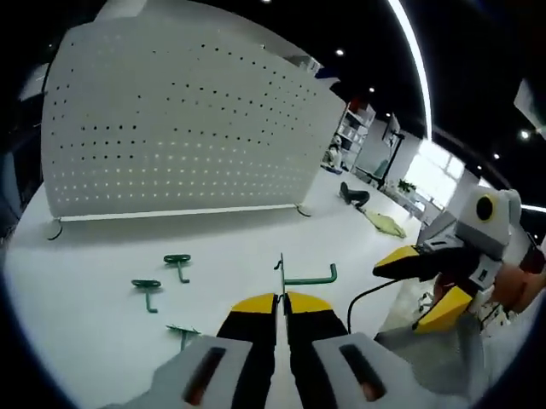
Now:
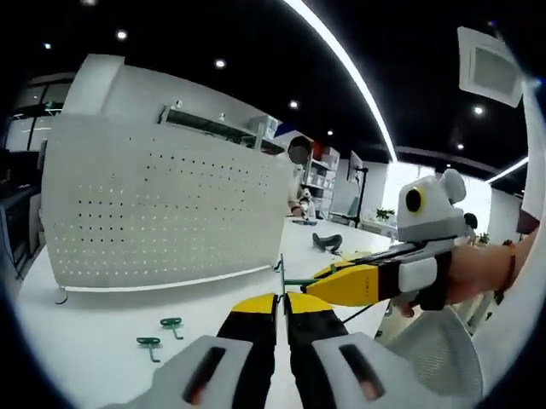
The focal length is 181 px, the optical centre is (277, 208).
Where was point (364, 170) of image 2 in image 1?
[400, 137]
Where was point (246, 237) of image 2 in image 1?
[278, 169]
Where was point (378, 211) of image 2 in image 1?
[400, 182]
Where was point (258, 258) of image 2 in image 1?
[286, 196]
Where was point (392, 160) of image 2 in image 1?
[426, 137]
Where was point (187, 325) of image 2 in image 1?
[196, 265]
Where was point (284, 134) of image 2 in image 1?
[324, 78]
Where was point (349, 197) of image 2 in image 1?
[378, 157]
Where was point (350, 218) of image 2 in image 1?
[374, 178]
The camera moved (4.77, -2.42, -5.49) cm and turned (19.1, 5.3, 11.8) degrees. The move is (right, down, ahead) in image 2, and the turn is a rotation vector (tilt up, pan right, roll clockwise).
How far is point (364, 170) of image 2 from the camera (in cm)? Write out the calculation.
Match in image 1: (400, 137)
Lens distortion: too large to triangulate
Depth ~ 203.2 cm
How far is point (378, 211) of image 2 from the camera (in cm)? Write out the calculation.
Match in image 1: (400, 182)
Lens distortion: too large to triangulate
Depth ~ 359.7 cm
